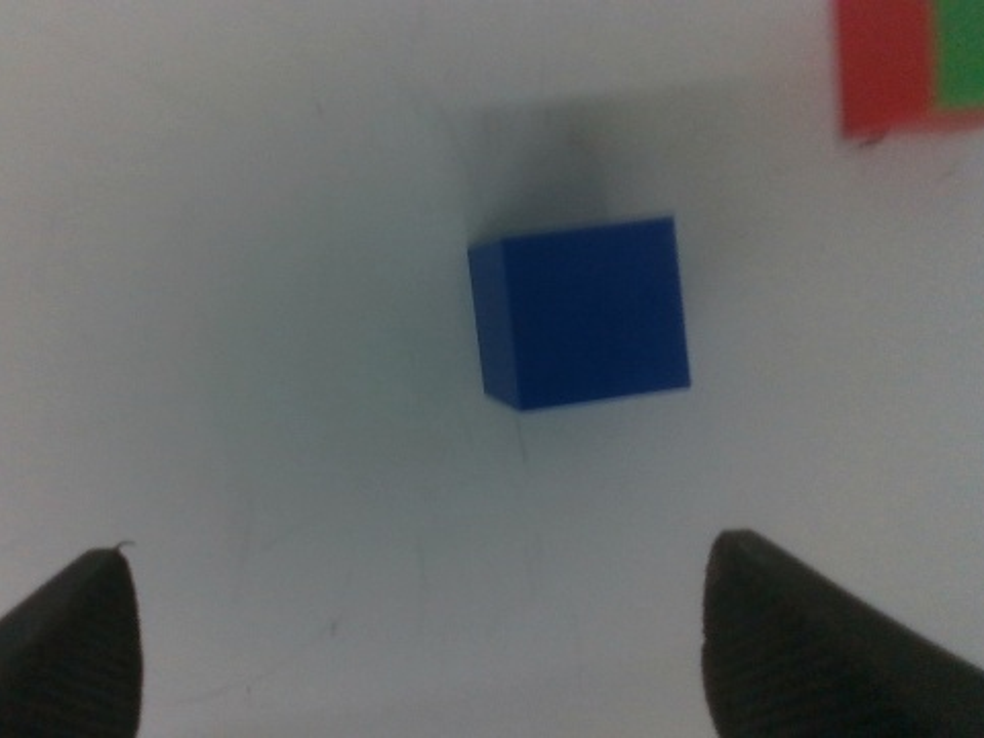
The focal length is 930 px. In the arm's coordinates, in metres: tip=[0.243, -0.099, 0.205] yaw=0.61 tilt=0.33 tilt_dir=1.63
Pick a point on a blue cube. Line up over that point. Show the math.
Blue cube: at (577, 288)
Going straight down, the gripper lands at: (307, 418)
Gap right in the image ≈ 0.072 m
Gap up in the image ≈ 0.041 m
Image right, in the arm's axes = (cos(yaw), sin(yaw)) = (cos(0.61), sin(0.61)) = (0.820, 0.573)
Image up, in the arm's axes = (-sin(yaw), cos(yaw)) = (-0.573, 0.820)
Move = gap right × image right + gap up × image up = 0.072 × (0.820, 0.573) + 0.041 × (-0.573, 0.820) = (0.036, 0.075) m
Goal = tip + move = (0.243, -0.099) + (0.036, 0.075) = (0.279, -0.024) m
Length of the move = √(0.036² + 0.075²) = 0.083 m
Lined up before the move (within 0.02 m)? 0.083 ≥ 0.02, so no
